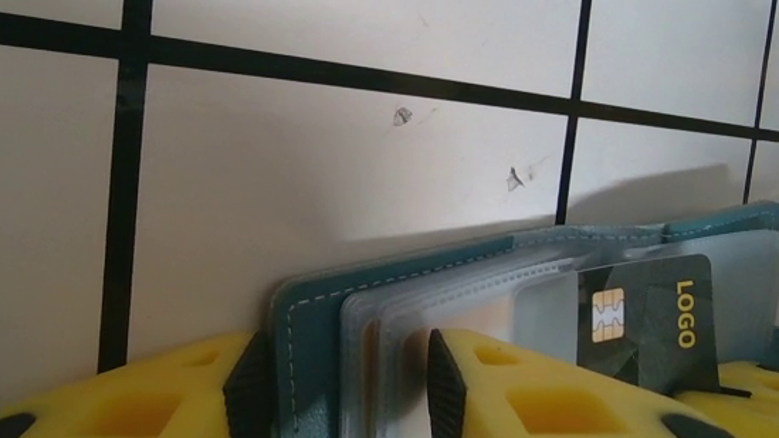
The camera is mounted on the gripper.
**Looking down the gripper's axis, how far ahead of the tips is the dark card?**
1.0 inches.

**Is the dark card to the gripper's left or to its right?**
Right.

